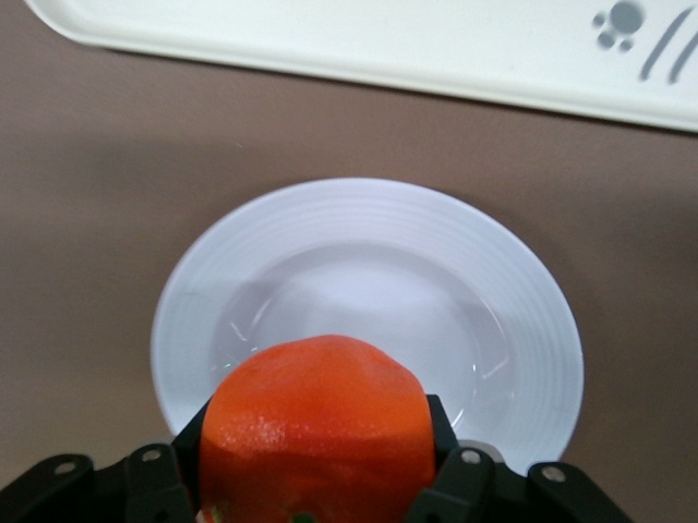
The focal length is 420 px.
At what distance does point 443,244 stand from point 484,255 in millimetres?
20

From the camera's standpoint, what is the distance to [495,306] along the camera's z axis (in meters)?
0.208

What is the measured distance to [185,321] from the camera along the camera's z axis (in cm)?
22.0

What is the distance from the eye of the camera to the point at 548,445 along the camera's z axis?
224 mm

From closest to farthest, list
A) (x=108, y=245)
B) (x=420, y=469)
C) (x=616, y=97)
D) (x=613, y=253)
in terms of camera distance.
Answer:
(x=420, y=469)
(x=616, y=97)
(x=613, y=253)
(x=108, y=245)

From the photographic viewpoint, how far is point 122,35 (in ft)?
0.651

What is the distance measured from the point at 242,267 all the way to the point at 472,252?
0.364 ft

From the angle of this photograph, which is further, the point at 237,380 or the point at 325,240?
the point at 325,240

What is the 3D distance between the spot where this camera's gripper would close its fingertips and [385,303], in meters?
0.079

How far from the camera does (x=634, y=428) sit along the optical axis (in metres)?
0.243

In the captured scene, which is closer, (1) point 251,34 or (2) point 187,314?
(1) point 251,34

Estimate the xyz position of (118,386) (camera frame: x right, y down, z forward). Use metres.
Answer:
(-0.153, 0.079, 0.274)

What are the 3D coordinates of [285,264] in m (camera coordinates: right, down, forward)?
(-0.034, -0.001, 0.212)

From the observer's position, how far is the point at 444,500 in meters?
0.087

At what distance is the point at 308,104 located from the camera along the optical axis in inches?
8.07

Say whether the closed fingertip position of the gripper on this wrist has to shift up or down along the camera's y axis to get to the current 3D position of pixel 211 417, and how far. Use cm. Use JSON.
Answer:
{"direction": "up", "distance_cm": 2.1}

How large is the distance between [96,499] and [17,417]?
0.262m

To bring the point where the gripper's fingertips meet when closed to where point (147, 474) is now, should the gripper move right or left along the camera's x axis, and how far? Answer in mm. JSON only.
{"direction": "left", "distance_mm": 39}

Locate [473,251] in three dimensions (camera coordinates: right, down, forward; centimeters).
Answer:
(5.6, -0.7, 19.5)

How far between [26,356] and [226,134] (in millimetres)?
205

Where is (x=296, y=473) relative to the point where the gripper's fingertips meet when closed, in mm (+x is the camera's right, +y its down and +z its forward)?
(-4, -11, -61)

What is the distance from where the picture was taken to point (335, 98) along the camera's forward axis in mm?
203

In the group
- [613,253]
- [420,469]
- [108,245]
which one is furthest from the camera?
[108,245]

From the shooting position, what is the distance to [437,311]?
222mm

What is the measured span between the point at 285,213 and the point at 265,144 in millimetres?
44

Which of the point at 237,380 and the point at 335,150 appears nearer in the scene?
the point at 237,380

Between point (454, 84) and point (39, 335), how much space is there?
11.30 inches
